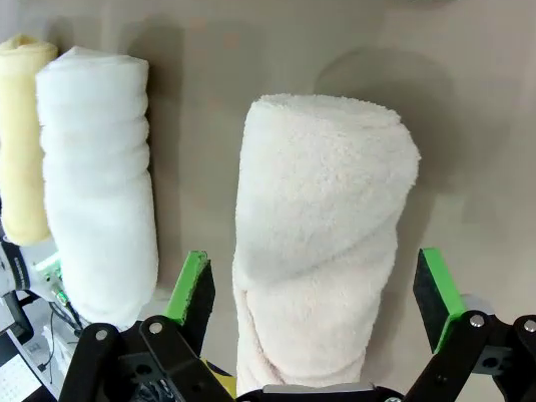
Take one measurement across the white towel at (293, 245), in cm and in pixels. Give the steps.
True span ≈ 6.7 cm
Opposite edges: (236, 241), (394, 254)
Span in the image = sqrt((394 - 236)^2 + (254 - 241)^2) = 159 px
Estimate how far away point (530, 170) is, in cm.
15.9
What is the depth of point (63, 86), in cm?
17.8
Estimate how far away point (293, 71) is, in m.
0.20
